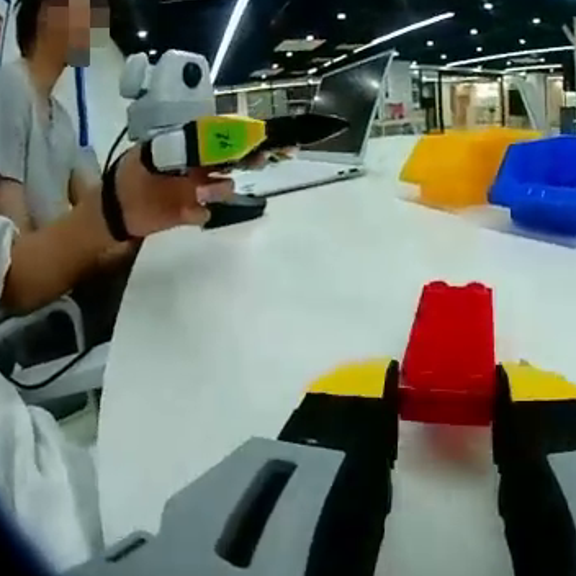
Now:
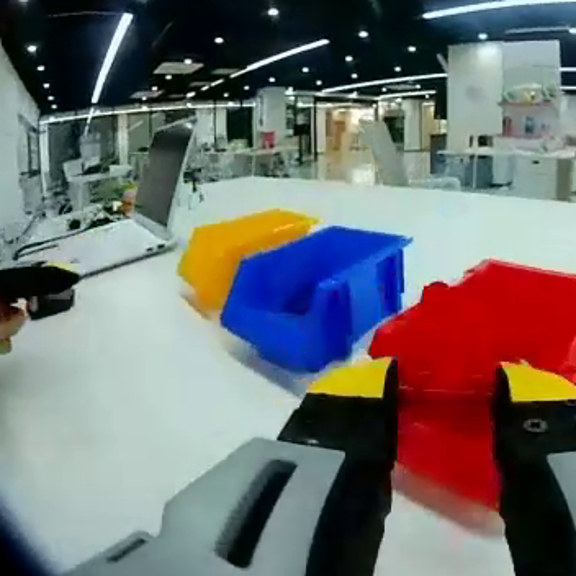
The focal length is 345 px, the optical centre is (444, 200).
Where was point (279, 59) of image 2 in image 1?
[403, 33]
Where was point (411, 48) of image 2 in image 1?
[536, 20]
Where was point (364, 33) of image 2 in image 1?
[488, 5]
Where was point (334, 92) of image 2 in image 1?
[459, 66]
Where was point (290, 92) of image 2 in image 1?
[414, 66]
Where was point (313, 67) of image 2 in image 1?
[437, 41]
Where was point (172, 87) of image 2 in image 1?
[293, 64]
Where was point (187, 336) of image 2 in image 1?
[429, 223]
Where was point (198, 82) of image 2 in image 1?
[321, 58]
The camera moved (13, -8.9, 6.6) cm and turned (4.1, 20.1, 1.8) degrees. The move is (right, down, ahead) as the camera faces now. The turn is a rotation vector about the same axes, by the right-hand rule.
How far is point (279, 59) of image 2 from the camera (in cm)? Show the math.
Same point in image 1: (403, 33)
Lens distortion: too large to triangulate
Depth ≈ 457.2 cm
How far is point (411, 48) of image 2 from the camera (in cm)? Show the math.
Same point in image 1: (536, 20)
Lens distortion: too large to triangulate
Depth ≈ 477.5 cm
